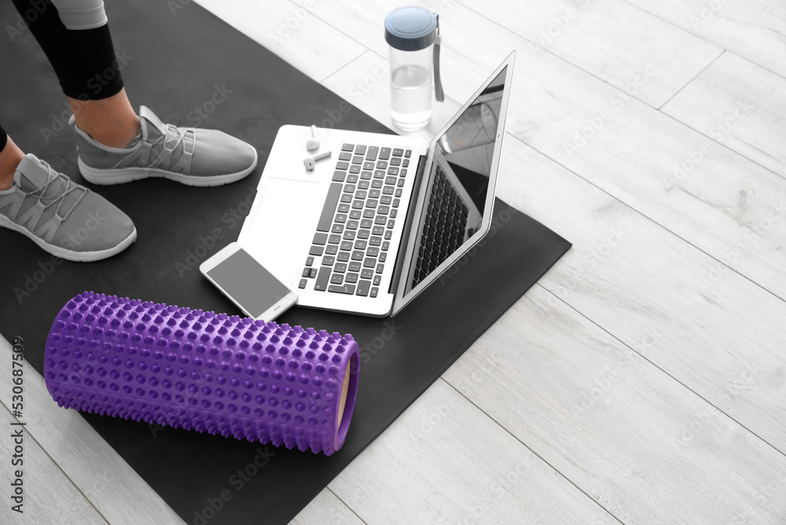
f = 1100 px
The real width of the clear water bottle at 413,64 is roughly 0.06 metres.
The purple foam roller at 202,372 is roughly 0.12 metres across.
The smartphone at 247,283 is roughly 0.05 metres across.
